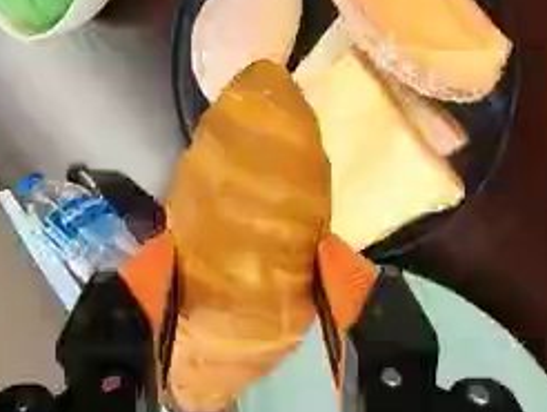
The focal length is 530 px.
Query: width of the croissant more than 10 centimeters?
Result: No.
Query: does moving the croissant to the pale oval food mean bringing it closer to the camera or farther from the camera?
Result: Farther.
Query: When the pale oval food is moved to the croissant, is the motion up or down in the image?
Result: Down.
